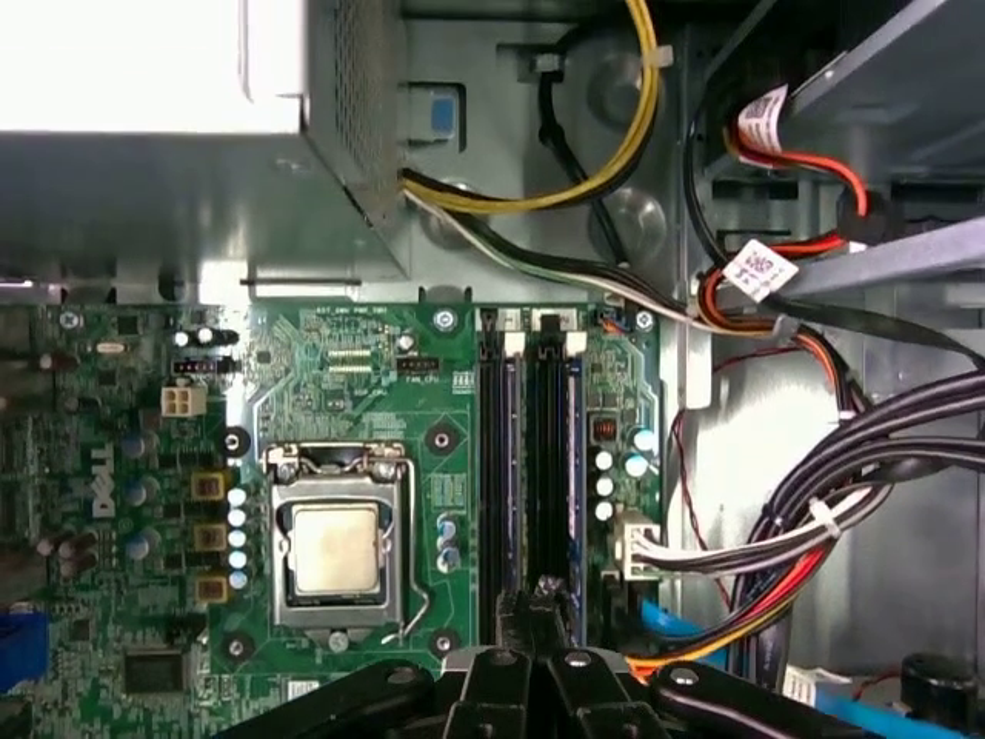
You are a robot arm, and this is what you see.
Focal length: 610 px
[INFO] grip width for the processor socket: 4.7 cm
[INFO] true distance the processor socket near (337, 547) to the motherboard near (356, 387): 5.7 cm
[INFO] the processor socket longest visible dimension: 6.6 cm
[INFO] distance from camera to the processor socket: 21.6 cm
